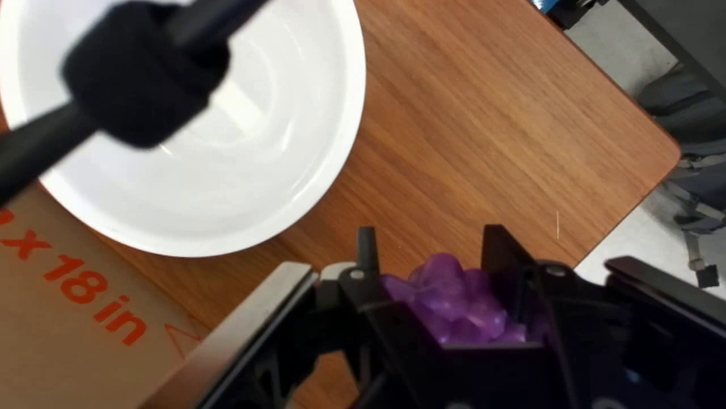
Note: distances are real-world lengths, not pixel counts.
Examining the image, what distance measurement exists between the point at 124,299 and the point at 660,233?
1.233m

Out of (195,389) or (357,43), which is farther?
(357,43)

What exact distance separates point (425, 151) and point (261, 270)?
15.4 cm

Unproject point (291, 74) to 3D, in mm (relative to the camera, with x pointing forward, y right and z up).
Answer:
(295, -51, 94)

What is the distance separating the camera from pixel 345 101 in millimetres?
239

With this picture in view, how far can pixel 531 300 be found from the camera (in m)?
0.127

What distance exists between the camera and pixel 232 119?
30.3cm

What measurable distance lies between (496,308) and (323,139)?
0.164 metres

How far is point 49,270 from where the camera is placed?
11.37 inches

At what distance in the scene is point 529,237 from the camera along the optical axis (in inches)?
12.36

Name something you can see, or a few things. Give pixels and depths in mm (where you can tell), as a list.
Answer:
- dark blurred bar (142,73)
- bowl (317,188): 253 mm

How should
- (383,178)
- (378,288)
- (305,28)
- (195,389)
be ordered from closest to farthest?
(195,389), (378,288), (305,28), (383,178)

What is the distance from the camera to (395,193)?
0.312m

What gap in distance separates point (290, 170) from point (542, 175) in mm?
183

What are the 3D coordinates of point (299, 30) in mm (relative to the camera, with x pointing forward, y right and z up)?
(280, -43, 118)

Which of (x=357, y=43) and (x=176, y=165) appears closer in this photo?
(x=357, y=43)

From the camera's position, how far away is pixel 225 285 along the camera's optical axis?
325 mm

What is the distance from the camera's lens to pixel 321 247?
1.046ft
